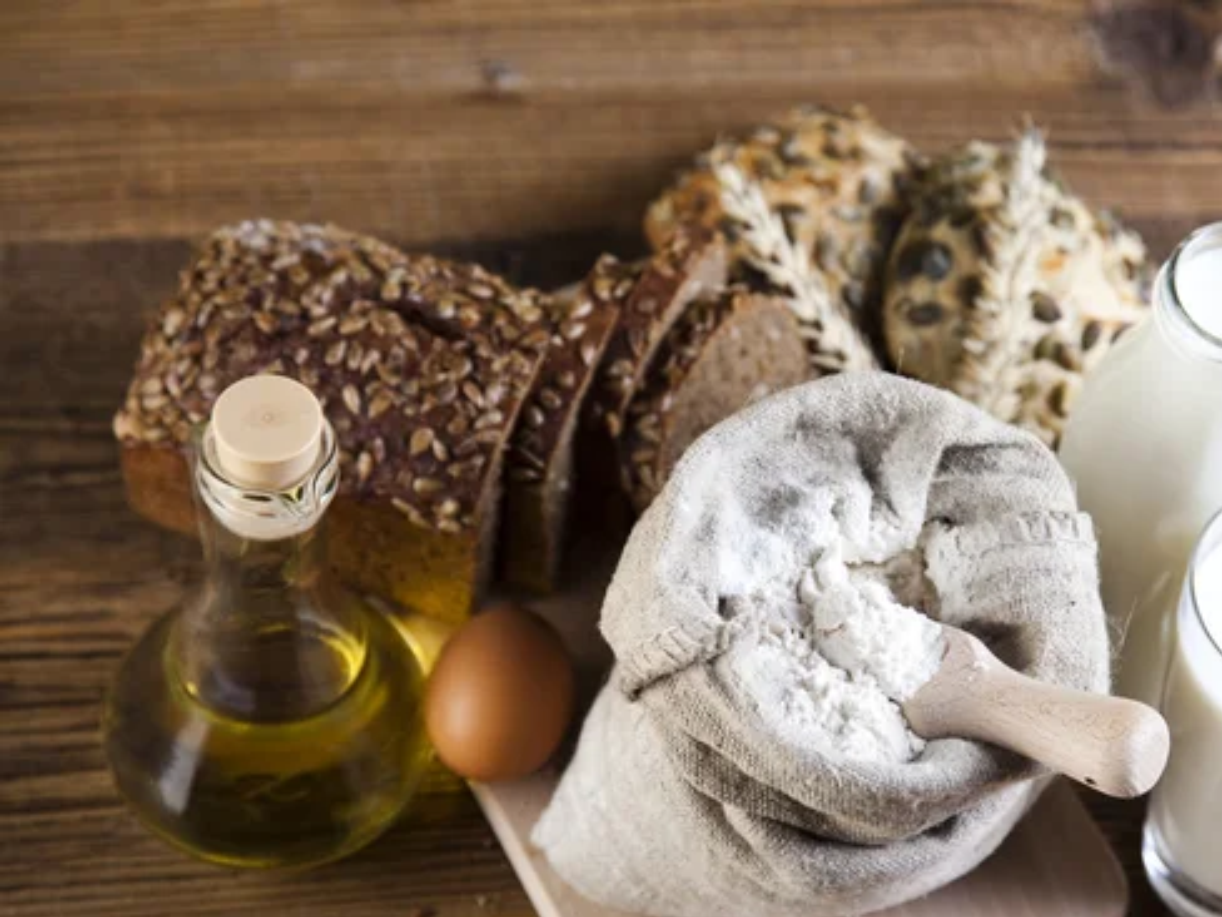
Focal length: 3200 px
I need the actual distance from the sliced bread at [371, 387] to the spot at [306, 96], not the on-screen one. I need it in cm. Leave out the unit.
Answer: 24.9
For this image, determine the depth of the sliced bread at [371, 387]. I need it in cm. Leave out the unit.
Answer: 110.3
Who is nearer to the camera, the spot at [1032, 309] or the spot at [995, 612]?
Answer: spot at [995, 612]
